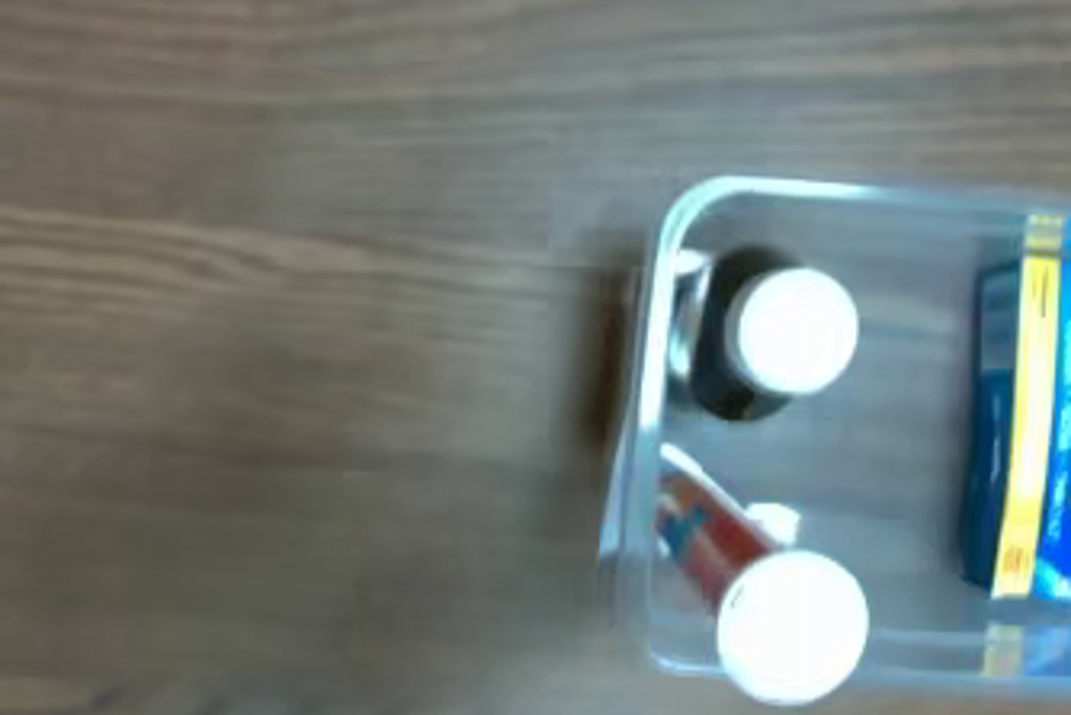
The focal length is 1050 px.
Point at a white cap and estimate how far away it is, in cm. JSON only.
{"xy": [793, 610], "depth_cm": 23.1}
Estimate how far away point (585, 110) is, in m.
0.356
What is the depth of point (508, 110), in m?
0.354
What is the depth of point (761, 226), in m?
0.364
